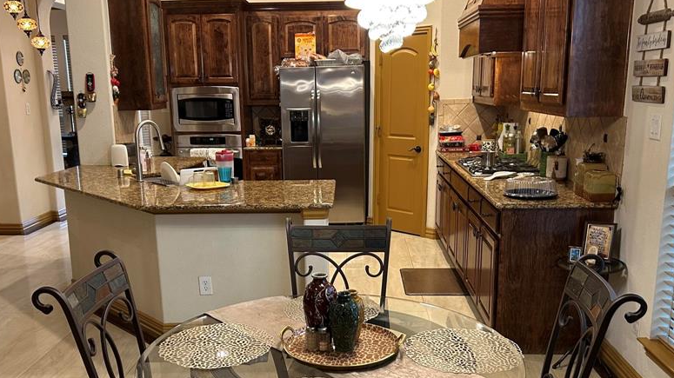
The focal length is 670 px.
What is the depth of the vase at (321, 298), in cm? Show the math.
Edge pixels: (324, 274), (310, 328)
True span ≈ 18.1 cm
Span in the image = sqrt((324 - 310)^2 + (328 - 274)^2) = 56 px
Distance from the camera = focal length * true span / span in the image = 670 * 18.1 / 56 = 216.6 cm
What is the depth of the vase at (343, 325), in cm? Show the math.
Edge pixels: (346, 289), (345, 353)
True span ≈ 20.2 cm
Span in the image = sqrt((346 - 345)^2 + (353 - 289)^2) = 64 px
Distance from the camera = focal length * true span / span in the image = 670 * 20.2 / 64 = 211.5 cm
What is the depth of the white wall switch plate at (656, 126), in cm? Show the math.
Edge pixels: (656, 113), (654, 140)
True span ≈ 13.2 cm
Span in the image = sqrt((656 - 654)^2 + (140 - 113)^2) = 27 px
Distance from the camera = focal length * true span / span in the image = 670 * 13.2 / 27 = 327.6 cm
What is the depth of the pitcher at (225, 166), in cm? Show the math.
Edge pixels: (224, 149), (224, 182)
True span ≈ 23.7 cm
Span in the image = 182 - 149 = 33 px
Distance from the camera = focal length * true span / span in the image = 670 * 23.7 / 33 = 481.2 cm
